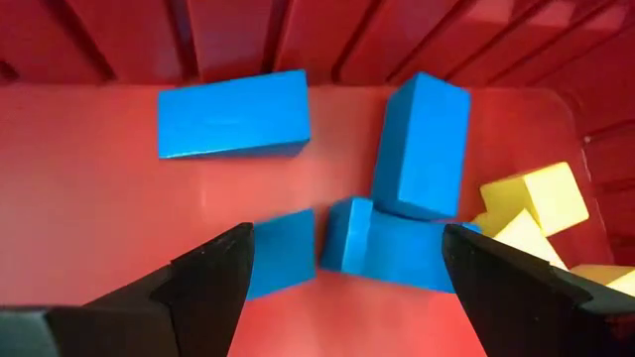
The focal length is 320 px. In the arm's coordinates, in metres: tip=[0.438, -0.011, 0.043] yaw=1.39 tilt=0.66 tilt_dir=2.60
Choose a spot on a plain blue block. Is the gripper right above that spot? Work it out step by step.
Plain blue block: pixel (283, 269)
Where the gripper would land: (322, 244)
Gap right in the image ≈ -0.017 m
Gap up in the image ≈ -0.010 m
Image right, in the arm's axes = (cos(yaw), sin(yaw)) = (cos(1.39), sin(1.39)) = (0.180, 0.984)
Image up, in the arm's axes = (-sin(yaw), cos(yaw)) = (-0.984, 0.180)
Move = gap right · image right + gap up · image up = -0.017 · (0.180, 0.984) + (-0.010) · (-0.984, 0.180) = (0.007, -0.019) m
New position = tip + move = (0.438, -0.011) + (0.007, -0.019) = (0.445, -0.030) m
Distance to move = √(0.007² + (-0.019)²) = 0.02025 m
Lined up (within 0.02 m)? 0.02025 ≥ 0.02, so no
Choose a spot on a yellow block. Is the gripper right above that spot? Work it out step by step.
Yellow block: pixel (541, 191)
Where the gripper would land: (322, 244)
Gap right in the image ≈ 0.104 m
Gap up in the image ≈ 0.026 m
Image right, in the arm's axes = (cos(yaw), sin(yaw)) = (cos(1.39), sin(1.39)) = (0.180, 0.984)
Image up, in the arm's axes = (-sin(yaw), cos(yaw)) = (-0.984, 0.180)
Move = gap right · image right + gap up · image up = 0.104 · (0.180, 0.984) + 0.026 · (-0.984, 0.180) = (-0.007, 0.107) m
New position = tip + move = (0.438, -0.011) + (-0.007, 0.107) = (0.431, 0.096) m
Distance to move = √((-0.007)² + 0.107²) = 0.107 m
Lined up (within 0.02 m)? 0.107 ≥ 0.02, so no
